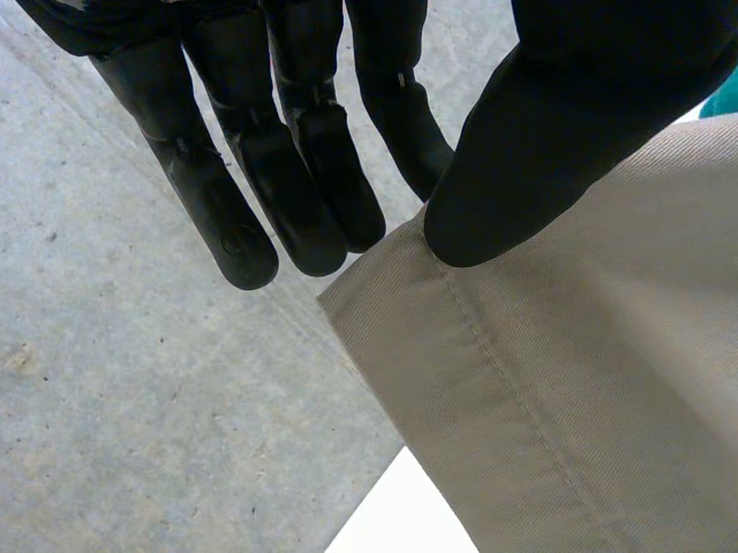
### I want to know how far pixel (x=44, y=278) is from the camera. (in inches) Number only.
20.0

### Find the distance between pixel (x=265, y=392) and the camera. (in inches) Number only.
22.0

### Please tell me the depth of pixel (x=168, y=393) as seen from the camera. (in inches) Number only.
20.7

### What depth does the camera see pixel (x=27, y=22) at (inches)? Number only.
21.6

